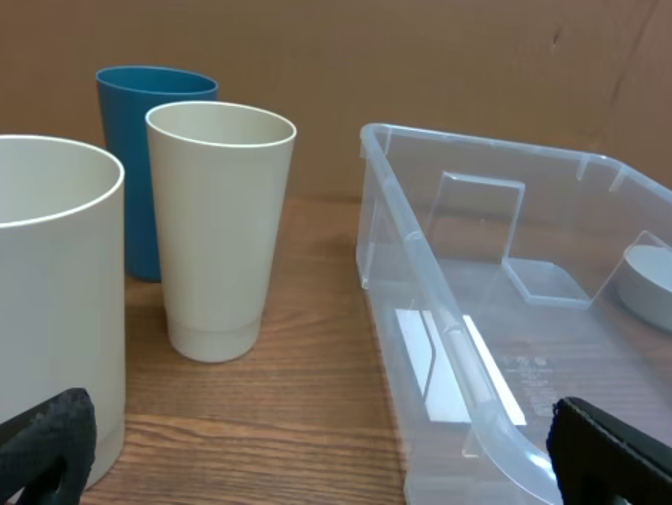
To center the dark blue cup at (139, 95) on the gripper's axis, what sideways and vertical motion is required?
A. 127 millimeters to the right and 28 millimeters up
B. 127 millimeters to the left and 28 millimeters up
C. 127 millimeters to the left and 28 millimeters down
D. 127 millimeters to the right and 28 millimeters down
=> B
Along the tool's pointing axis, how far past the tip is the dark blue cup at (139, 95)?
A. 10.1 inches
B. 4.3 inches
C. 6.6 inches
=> A
